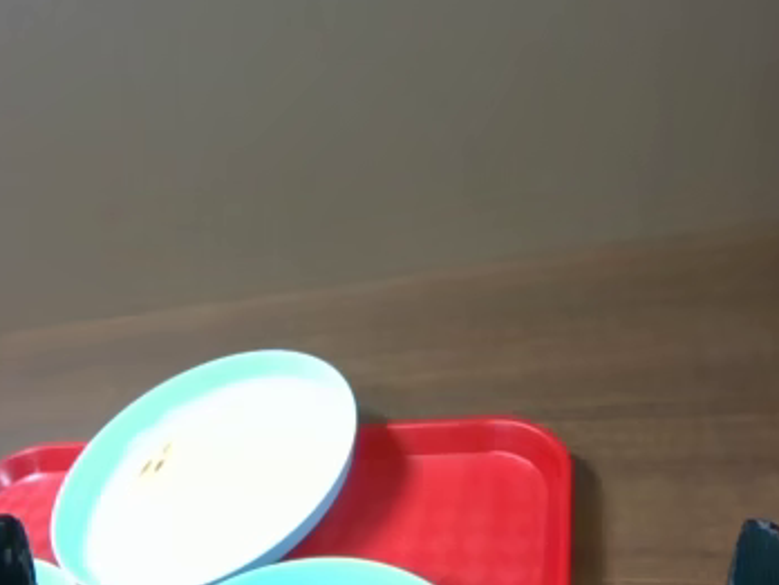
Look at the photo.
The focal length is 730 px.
How far forward is the back plate at (209, 471), measured from the fingertips along where the gripper points?
284 mm
How far do I shift left or right to line up with the back plate at (209, 471)?
107 mm left
